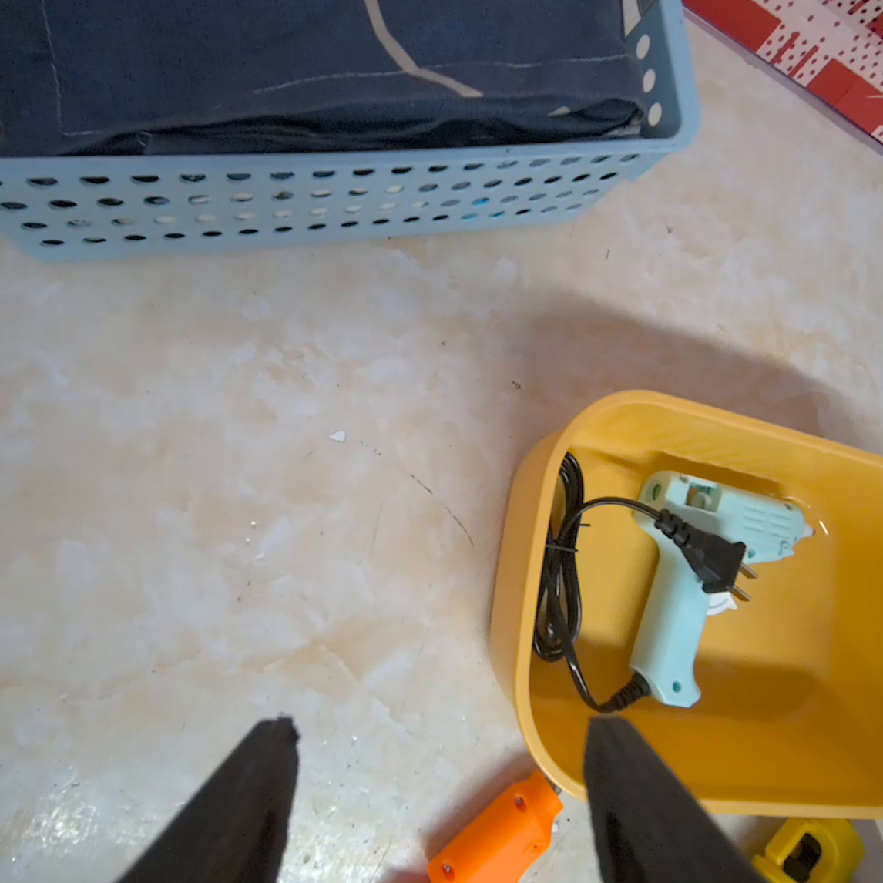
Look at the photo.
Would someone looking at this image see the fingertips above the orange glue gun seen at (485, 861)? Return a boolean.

true

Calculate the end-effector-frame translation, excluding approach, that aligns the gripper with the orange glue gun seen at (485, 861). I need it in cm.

right by 2.2 cm and down by 17.8 cm

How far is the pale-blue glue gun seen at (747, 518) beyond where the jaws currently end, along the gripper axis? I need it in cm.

around 17.4 cm

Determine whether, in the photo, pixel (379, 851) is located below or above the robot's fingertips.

below

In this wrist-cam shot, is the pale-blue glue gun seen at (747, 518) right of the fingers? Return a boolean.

true

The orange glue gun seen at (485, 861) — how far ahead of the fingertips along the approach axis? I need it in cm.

around 7.2 cm

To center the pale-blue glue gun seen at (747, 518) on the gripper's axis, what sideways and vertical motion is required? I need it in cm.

right by 16.8 cm and down by 6.9 cm

